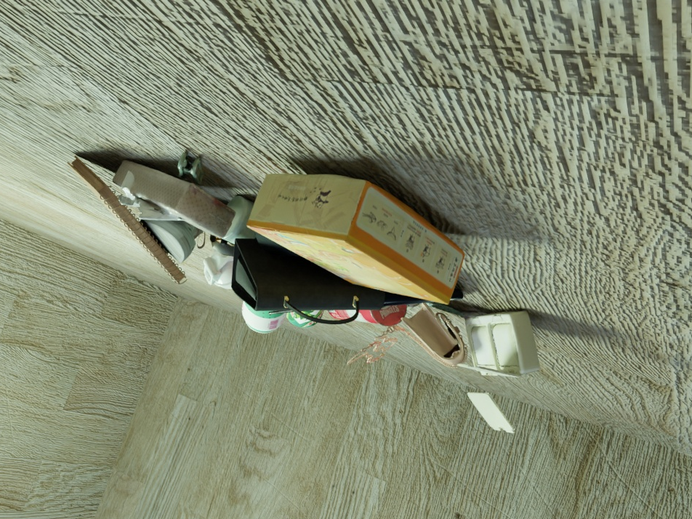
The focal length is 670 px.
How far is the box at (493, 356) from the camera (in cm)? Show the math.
Endpoints: (498, 313), (498, 430)
Physical span ≈ 18.4 cm
Span in pixels = 430 - 313 = 117 px
Distance = focal length × physical span / span in pixels = 670 × 18.4 / 117 = 105.4 cm
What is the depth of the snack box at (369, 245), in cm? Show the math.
Endpoints: (261, 184), (455, 287)
Physical span ≈ 23.7 cm
Span in pixels = √((455 - 261)² + (287 - 184)²) = 220 px
Distance = focal length × physical span / span in pixels = 670 × 23.7 / 220 = 72.2 cm
